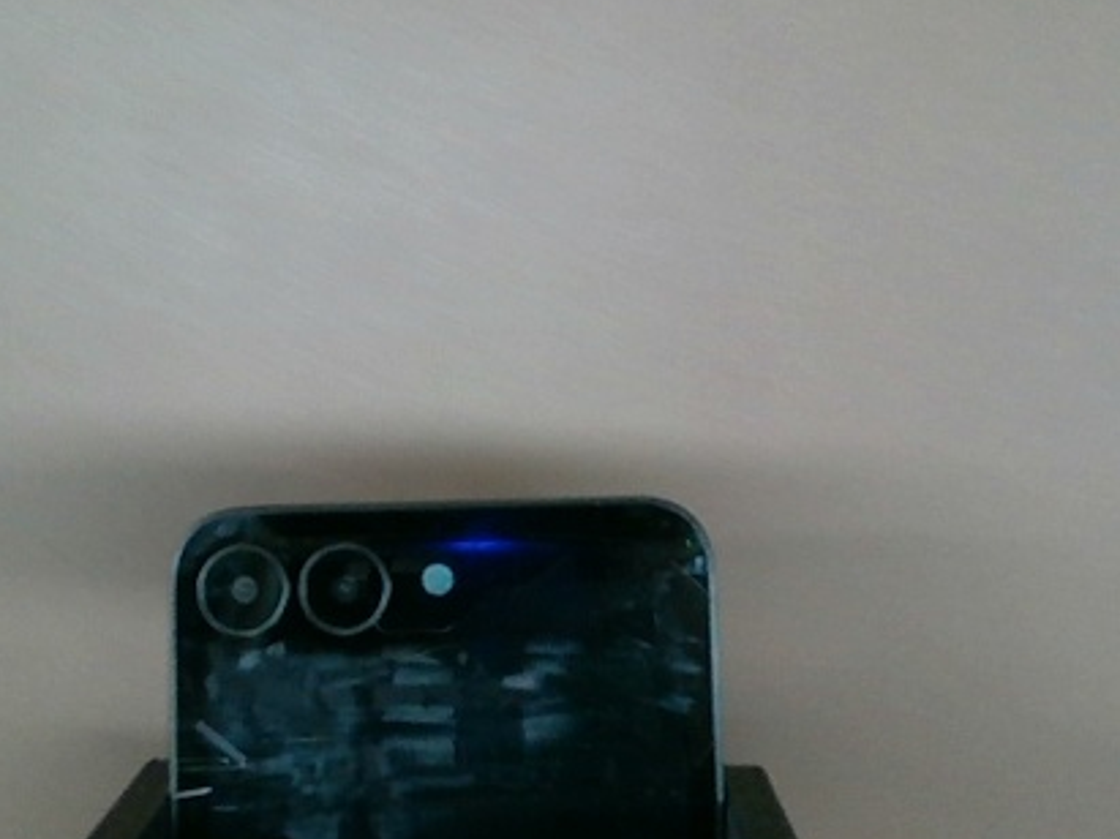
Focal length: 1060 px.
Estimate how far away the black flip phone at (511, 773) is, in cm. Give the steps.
Physical size: about 7.0 cm
Endpoints: (173, 780), (721, 770)
Size in the image = sqrt((721 - 173)^2 + (780 - 770)^2) = 548 px
Depth = focal length * physical size / size in the image = 1060 * 7.0 / 548 = 13.5 cm
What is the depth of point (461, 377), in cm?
21.2
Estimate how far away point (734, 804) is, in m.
0.138
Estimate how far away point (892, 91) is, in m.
0.215
